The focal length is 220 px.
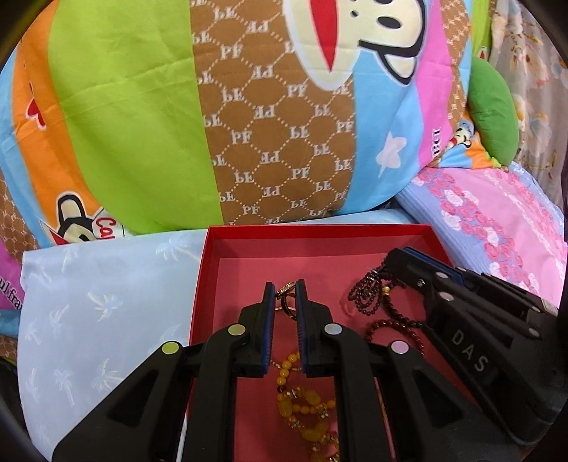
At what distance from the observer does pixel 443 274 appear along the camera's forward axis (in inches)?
3.70

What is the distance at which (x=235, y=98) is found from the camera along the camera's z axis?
0.497ft

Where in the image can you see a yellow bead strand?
(305,408)

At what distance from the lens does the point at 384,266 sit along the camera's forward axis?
13.8cm

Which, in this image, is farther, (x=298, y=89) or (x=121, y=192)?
(x=121, y=192)

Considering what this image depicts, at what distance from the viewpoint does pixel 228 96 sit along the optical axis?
150mm

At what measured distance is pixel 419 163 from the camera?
0.26m

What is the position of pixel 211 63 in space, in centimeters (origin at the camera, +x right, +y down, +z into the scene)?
(-5.8, -13.3, 12.8)

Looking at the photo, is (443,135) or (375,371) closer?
(375,371)

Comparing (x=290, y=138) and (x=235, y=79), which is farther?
(x=290, y=138)

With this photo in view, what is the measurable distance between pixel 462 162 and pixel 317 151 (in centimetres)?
37.2

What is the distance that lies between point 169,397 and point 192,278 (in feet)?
0.56

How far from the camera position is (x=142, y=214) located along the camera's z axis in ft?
0.66

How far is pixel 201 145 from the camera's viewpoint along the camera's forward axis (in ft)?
0.57

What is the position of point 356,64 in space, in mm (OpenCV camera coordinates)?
(68, -156, 153)

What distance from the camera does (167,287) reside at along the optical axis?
196mm

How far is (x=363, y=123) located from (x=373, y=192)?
0.327ft

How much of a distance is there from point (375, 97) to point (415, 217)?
170 millimetres
